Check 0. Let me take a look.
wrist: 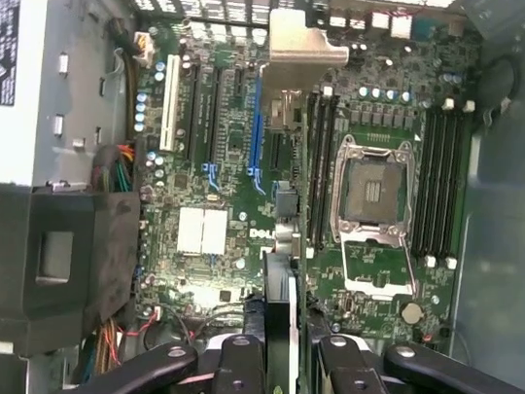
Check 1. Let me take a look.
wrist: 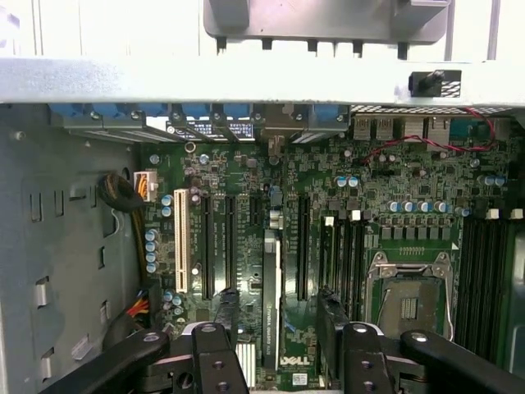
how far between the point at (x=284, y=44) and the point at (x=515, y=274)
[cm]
28.6 cm

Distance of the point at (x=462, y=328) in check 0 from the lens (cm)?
35.3 cm

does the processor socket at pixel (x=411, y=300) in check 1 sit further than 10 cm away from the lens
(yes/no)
yes

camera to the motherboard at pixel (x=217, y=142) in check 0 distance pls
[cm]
35.8 cm

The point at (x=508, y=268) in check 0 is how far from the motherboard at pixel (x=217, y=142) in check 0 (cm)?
26.6 cm

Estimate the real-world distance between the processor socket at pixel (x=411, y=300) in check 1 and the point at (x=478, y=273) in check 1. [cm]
6.3 cm

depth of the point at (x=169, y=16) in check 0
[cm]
34.8 cm

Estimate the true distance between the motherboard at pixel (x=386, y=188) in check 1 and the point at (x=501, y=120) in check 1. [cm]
9.7 cm

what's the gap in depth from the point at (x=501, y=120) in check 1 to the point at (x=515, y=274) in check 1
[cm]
3.8 cm

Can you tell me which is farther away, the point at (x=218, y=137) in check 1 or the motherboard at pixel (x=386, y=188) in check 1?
the motherboard at pixel (x=386, y=188) in check 1

